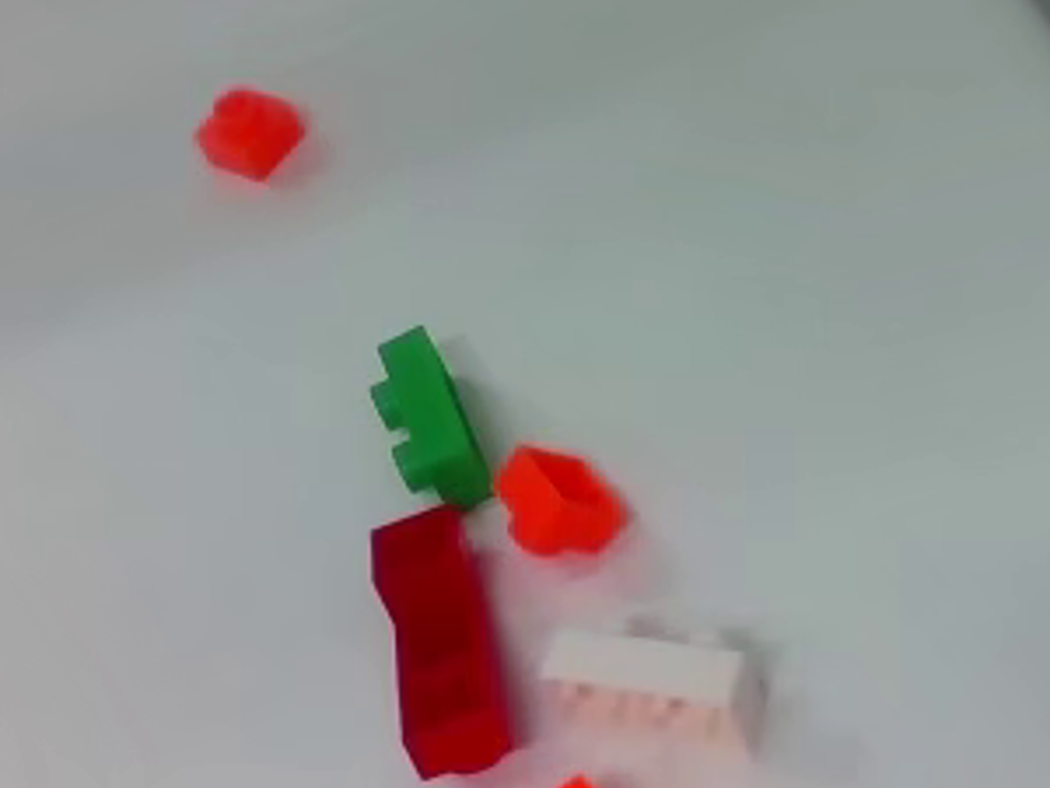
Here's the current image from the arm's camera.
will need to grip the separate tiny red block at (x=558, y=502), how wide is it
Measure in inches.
0.9 in
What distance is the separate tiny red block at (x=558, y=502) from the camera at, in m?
0.342 m from the camera.
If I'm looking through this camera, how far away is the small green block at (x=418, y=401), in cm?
I'd say 36.7 cm.
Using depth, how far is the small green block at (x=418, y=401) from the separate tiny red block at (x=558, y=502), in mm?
Roughly 39 mm in a straight line.
